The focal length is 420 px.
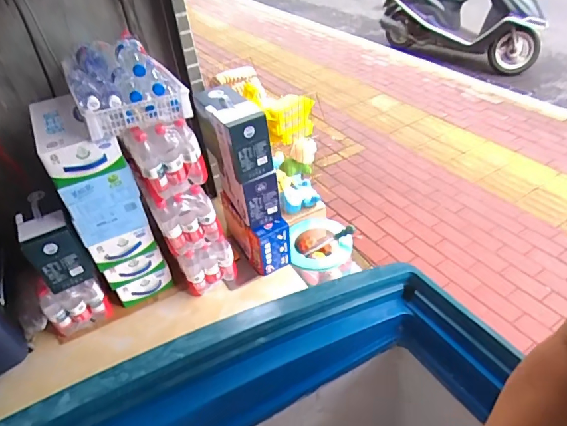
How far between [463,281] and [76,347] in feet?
4.909

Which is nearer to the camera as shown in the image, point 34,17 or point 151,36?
point 34,17

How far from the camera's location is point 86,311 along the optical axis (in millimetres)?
1408

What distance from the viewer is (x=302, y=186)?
179.8cm

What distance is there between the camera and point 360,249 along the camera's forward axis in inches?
75.55

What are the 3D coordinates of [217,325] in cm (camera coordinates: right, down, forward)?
(-6.6, 11.1, 41.6)

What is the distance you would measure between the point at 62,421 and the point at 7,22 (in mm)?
1329

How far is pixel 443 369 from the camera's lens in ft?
1.592

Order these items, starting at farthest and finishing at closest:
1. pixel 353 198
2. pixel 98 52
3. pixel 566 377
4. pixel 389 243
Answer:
pixel 353 198
pixel 389 243
pixel 98 52
pixel 566 377

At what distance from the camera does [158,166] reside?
1.180 m

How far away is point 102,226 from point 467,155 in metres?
2.254

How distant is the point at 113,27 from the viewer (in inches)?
55.53

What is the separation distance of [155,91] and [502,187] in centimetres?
203.2

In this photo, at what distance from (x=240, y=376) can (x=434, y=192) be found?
2.112m

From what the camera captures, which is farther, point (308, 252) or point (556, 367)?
point (308, 252)

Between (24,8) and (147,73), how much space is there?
496mm

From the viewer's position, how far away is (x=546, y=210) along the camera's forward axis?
2.189 meters

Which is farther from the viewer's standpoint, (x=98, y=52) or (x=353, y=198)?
(x=353, y=198)

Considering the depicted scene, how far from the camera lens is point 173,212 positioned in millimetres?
1287

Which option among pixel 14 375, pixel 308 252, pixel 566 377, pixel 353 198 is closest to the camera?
pixel 566 377

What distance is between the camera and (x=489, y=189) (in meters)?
2.368

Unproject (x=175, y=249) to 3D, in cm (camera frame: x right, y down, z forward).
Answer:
(-35.7, 12.2, 138.6)

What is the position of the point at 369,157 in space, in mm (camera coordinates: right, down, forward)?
(542, -351, 2657)
